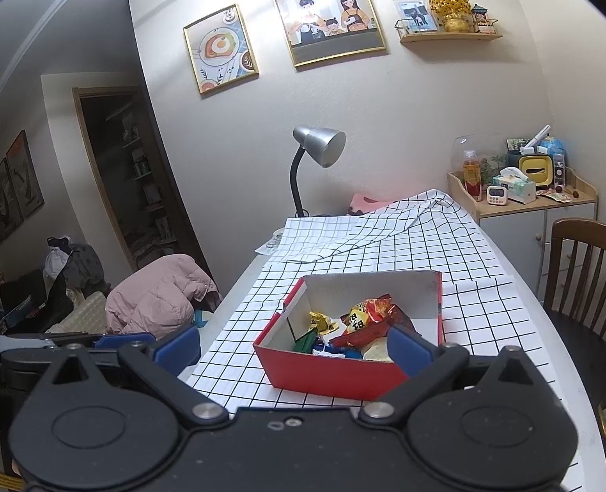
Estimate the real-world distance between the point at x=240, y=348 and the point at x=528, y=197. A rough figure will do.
about 106 centimetres
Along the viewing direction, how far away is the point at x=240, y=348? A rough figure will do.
about 60 centimetres
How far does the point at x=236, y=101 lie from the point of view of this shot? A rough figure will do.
about 117 centimetres
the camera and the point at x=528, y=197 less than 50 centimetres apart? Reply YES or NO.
NO
